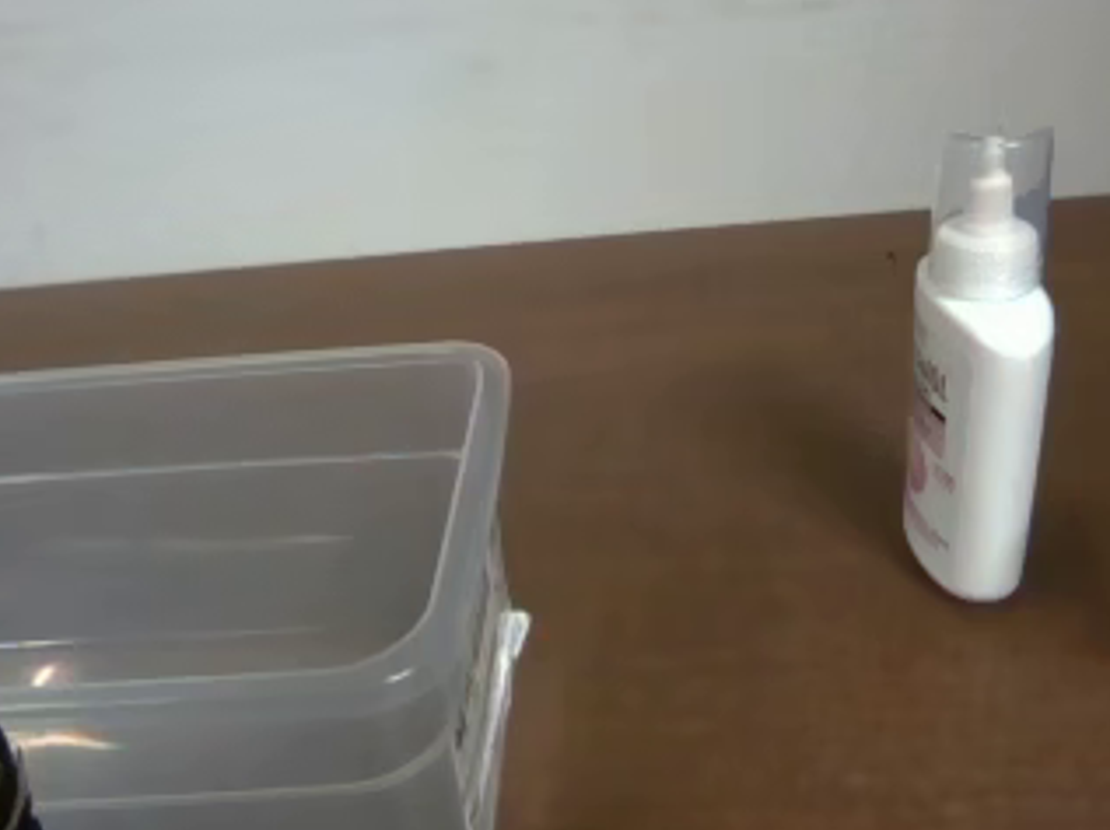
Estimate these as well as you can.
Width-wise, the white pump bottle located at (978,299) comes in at 0.04m.
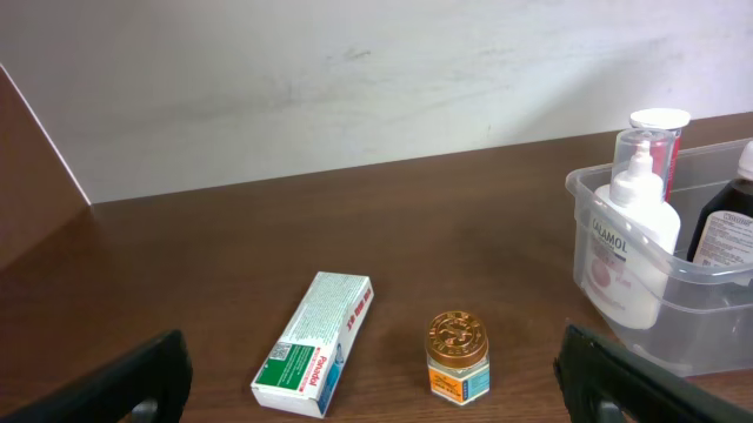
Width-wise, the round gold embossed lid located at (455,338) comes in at 0.04m.
